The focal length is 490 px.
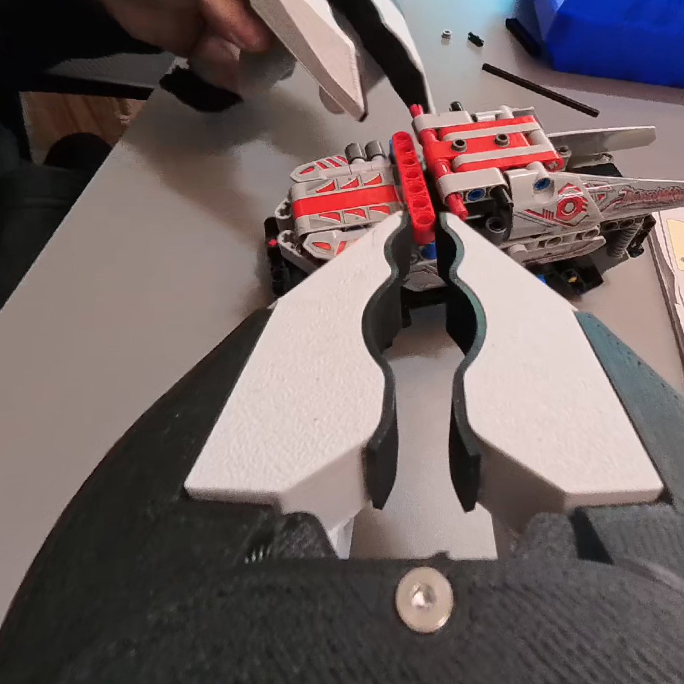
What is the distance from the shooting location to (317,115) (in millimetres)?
301

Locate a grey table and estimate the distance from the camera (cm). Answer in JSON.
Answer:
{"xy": [158, 245], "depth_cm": 24.9}

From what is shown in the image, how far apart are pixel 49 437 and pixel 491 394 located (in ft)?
0.598

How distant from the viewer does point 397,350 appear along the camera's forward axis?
8.72 inches

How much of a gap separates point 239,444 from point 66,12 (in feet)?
0.968

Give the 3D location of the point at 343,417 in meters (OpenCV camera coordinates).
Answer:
(0.001, 0.011, 0.077)

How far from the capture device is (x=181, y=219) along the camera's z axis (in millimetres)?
257

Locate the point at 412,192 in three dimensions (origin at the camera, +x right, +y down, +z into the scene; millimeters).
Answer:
(24, -49, 150)

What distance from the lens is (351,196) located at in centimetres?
16.6

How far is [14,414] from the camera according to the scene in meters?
0.210

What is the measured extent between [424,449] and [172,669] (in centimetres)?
15.5

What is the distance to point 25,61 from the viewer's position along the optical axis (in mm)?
291

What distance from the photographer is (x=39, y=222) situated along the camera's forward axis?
0.279 meters

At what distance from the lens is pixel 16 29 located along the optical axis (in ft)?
0.890

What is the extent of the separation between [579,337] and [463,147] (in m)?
0.096
